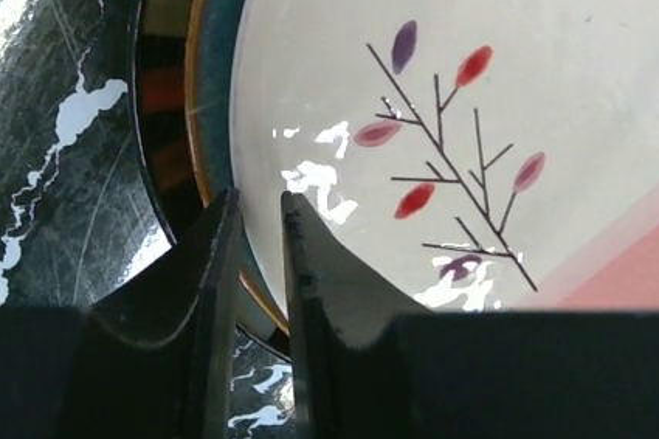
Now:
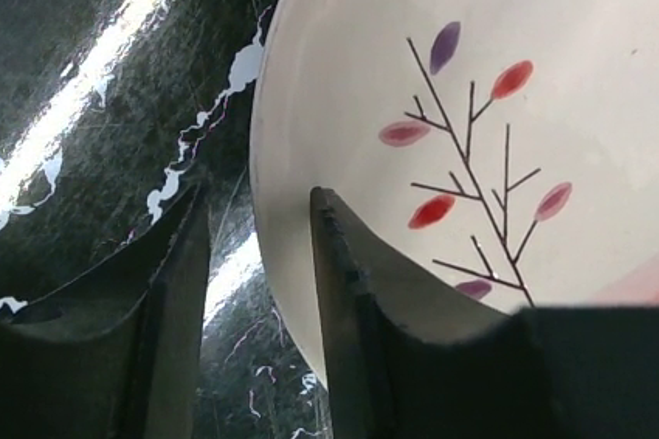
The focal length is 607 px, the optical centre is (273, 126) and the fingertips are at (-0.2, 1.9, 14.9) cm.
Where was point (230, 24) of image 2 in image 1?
[46, 73]
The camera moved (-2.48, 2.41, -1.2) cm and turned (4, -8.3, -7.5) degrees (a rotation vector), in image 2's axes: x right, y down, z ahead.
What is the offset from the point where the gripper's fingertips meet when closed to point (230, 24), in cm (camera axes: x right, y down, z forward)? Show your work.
Match in image 1: (46, 73)
Lens distortion: small
Corrected for the turn = (46, 73) rotated by (-4, 8.3, 7.5) degrees = (148, 95)
Parallax in x = 148 - 230 = -82 px
Pixels from centre = 148 - 273 = -125 px
Depth = (focal length * move right - pixels from centre * move ahead) / parallax = (607 * (-2.48) - (-125) * (-1.2)) / (-82) = (-1505.36 - 150) / (-82) = -1655.36 / (-82) = 20.2 cm
Right of the camera = (x - centre x) * depth / focal length = (230 - 273) * 20.2 / 607 = -1.4 cm
Down from the camera = (y - centre y) * depth / focal length = (24 - 126) * 20.2 / 607 = -3.4 cm
From the fingertips = (right, down, depth) - fingertips = (-1.4, -3.4, 20.2) - (-0.2, 1.9, 14.9) = (-1.2, -5.3, 5.3) cm
Would the fingertips close on that exact spot? no
